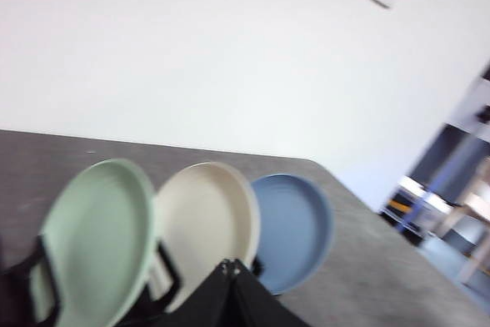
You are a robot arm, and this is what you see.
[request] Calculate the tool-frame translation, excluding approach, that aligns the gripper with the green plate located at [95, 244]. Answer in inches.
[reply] 6.1 inches left / 5.3 inches down
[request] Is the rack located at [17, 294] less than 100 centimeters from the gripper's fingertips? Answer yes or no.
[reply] yes
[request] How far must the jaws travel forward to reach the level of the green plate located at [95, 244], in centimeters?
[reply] ~27.4 centimeters
